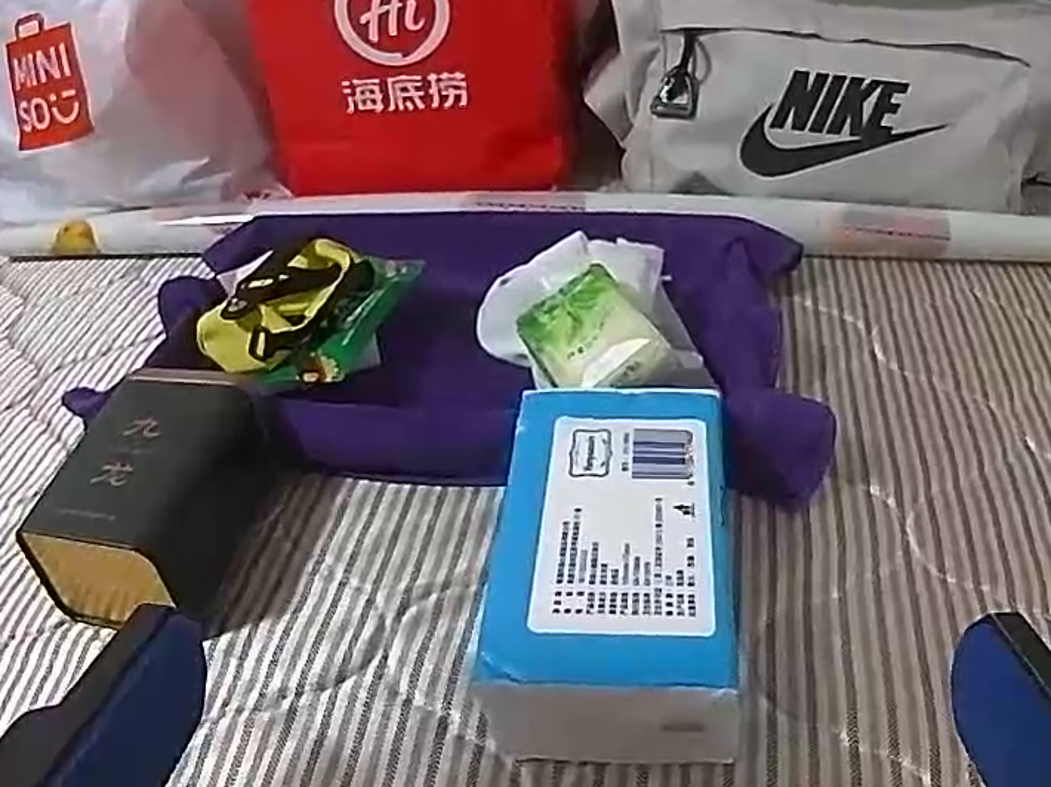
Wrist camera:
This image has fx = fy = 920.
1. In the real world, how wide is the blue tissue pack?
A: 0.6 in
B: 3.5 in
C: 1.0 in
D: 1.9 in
B
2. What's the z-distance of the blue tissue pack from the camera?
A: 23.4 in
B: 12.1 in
B
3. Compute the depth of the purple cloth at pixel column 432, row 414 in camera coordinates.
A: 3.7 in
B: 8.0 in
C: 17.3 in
C
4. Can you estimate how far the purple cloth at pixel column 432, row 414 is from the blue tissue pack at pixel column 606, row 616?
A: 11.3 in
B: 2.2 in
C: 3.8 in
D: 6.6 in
D
